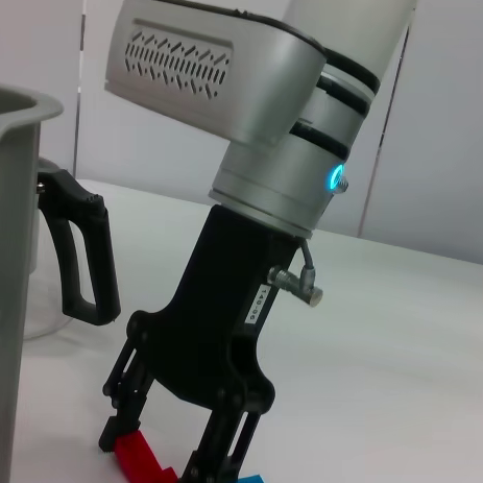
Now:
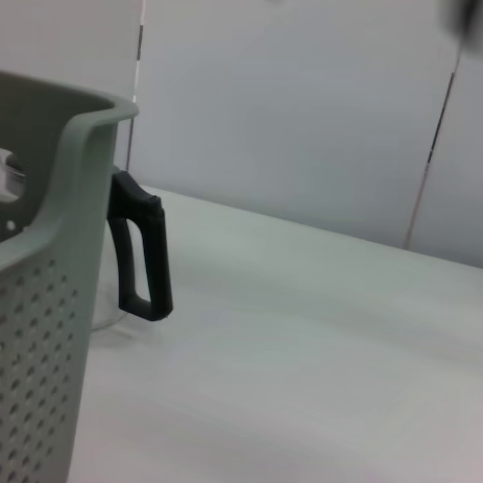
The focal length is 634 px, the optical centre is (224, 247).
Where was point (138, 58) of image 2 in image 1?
[81, 49]
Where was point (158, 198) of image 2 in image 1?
[100, 197]
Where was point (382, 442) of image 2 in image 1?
[337, 440]
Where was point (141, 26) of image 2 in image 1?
[83, 15]
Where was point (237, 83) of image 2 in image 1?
hidden
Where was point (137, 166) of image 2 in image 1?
[84, 159]
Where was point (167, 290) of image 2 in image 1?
[113, 293]
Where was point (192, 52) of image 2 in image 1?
hidden
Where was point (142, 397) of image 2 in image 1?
[88, 407]
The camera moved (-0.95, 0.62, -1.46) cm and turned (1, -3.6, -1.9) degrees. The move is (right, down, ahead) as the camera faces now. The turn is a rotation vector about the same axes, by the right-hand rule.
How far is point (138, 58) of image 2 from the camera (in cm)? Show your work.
Same point in image 1: (81, 49)
Lens distortion: small
Corrected for the turn = (81, 49) rotated by (-1, 3.6, 1.9) degrees = (129, 59)
Shift in x = 129 − 138 = -9 px, too small to triangulate
Estimated depth ≈ 84.5 cm
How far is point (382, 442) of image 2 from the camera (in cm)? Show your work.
Same point in image 1: (337, 440)
Lens distortion: small
Corrected for the turn = (337, 440) rotated by (-1, 3.6, 1.9) degrees = (373, 459)
Shift in y = 459 − 442 = 17 px
Pixels from centre = 459 − 247 = 212 px
Depth = (focal length × move down − pixels from centre × move ahead) / shift = (634 × 0.62 − 212 × (-1.46)) / 17 = (393.08 − (-309.52)) / 17 = 702.6 / 17 = 41.3 cm
